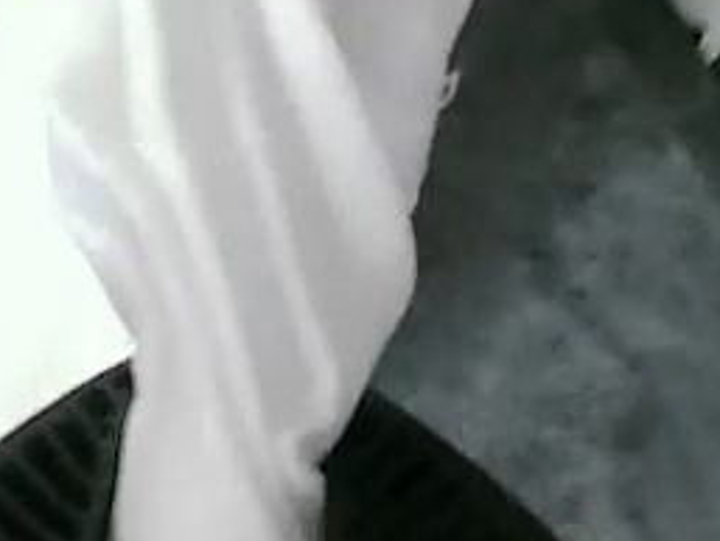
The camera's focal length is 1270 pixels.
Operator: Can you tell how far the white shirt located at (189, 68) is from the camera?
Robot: It's 11.0 cm away.
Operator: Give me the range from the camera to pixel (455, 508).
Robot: Depth: 11.0 cm.
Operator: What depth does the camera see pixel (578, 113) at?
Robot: Estimated at 18.8 cm.
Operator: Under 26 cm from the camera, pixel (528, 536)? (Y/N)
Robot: Y
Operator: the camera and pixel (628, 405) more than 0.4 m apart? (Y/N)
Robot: N
